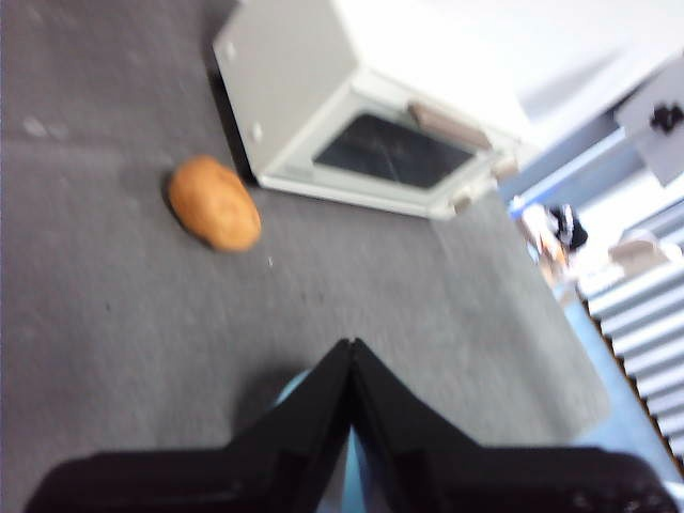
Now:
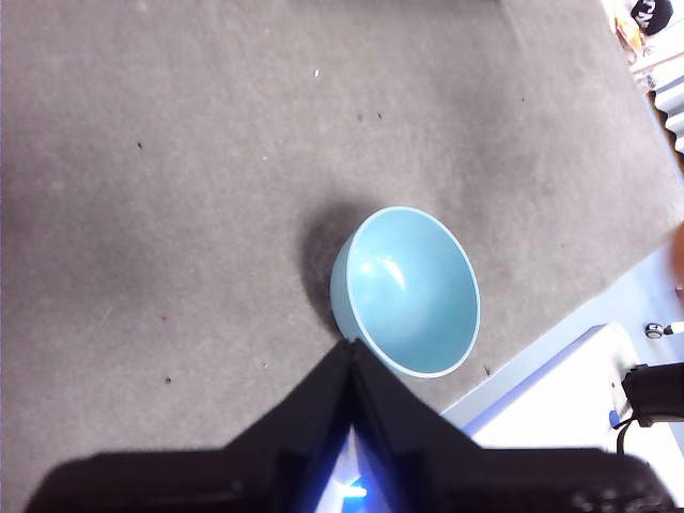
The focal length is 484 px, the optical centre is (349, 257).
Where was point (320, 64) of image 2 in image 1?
[274, 256]
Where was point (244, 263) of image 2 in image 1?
[181, 416]
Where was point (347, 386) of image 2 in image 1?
on the gripper
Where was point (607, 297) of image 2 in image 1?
hidden
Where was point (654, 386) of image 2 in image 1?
out of view
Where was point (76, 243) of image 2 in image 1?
[33, 385]
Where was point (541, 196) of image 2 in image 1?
[465, 376]
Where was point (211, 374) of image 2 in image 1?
out of view
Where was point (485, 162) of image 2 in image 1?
[414, 344]
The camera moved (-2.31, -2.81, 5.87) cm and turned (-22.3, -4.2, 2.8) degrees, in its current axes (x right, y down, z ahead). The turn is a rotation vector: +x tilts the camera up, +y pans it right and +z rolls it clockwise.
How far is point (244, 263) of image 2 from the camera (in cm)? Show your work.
Match in image 1: (181, 416)
Lens distortion: small
Without the rotation = (181, 416) rotated by (22.3, 4.2, -2.8) degrees = (230, 227)
Shift in y = 227 - 263 = -36 px
Pixels from centre = 227 - 257 = -30 px
Depth = (focal length * move down - pixels from centre * move ahead) / shift = (484 * (-2.81) - (-30) * 5.87) / (-36) = (-1360.04 - (-176.1)) / (-36) = -1183.94 / (-36) = 32.9 cm
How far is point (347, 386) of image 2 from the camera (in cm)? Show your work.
Match in image 1: it moves with the camera, so can't triangulate
Estimated depth ~ 10.9 cm
